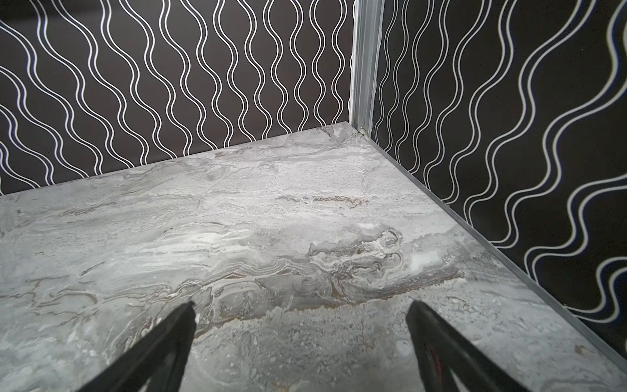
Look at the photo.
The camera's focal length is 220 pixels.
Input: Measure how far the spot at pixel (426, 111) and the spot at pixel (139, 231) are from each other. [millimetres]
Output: 435 millimetres
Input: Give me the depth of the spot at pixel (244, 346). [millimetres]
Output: 175 millimetres
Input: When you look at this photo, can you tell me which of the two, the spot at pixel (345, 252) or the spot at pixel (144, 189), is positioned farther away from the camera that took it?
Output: The spot at pixel (144, 189)
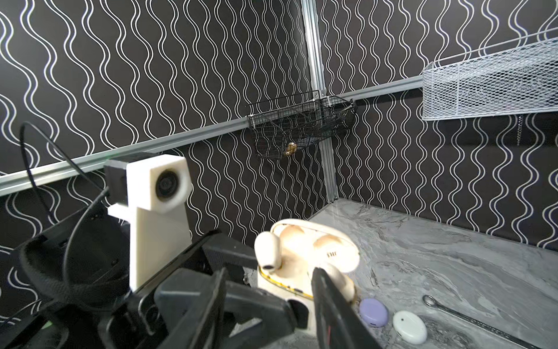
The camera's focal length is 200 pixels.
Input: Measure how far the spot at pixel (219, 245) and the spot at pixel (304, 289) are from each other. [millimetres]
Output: 75 millimetres
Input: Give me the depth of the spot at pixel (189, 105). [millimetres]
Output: 501 millimetres
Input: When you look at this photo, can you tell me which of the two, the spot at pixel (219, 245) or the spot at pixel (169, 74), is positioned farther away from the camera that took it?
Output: The spot at pixel (169, 74)
